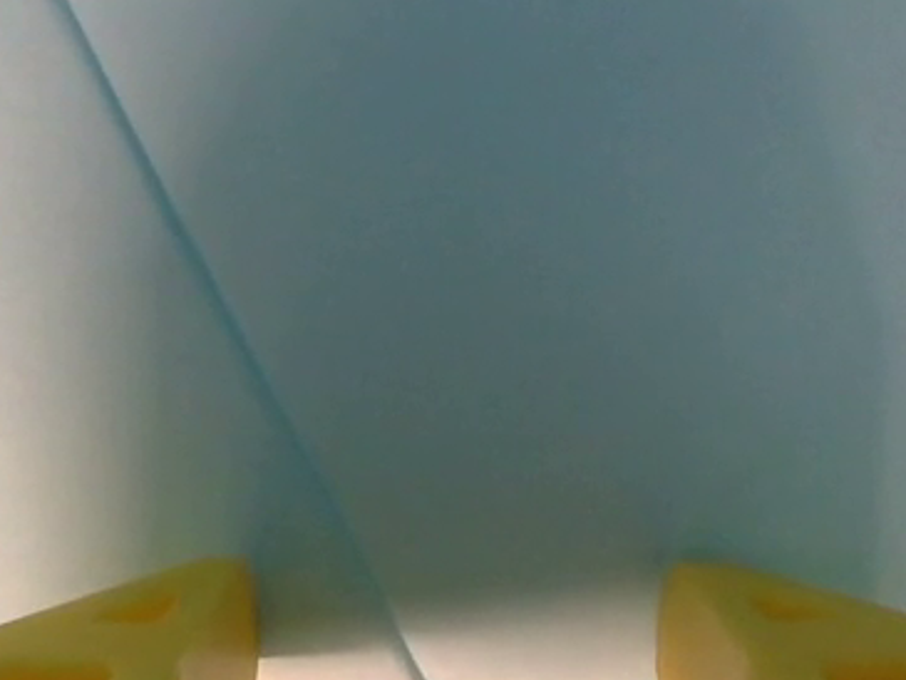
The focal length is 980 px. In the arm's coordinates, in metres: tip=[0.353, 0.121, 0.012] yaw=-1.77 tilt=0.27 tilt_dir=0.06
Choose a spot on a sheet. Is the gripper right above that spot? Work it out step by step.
Sheet: pixel (589, 13)
Spot straight below the gripper: (458, 595)
Offset right in the image ≈ 0.011 m
Offset up in the image ≈ 0.055 m
Image right, in the arm's axes = (cos(yaw), sin(yaw)) = (cos(-1.77), sin(-1.77)) = (-0.198, -0.980)
Image up, in the arm's axes = (-sin(yaw), cos(yaw)) = (0.980, -0.198)
Move = offset right · image right + offset up · image up = 0.011 · (-0.198, -0.980) + 0.055 · (0.980, -0.198) = (0.052, -0.022) m
Goal = tip + move = (0.353, 0.121) + (0.052, -0.022) = (0.405, 0.099) m
Length of the move = √(0.052² + (-0.022)²) = 0.056 m
Lined up (within 0.02 m)? 0.056 ≥ 0.02, so no
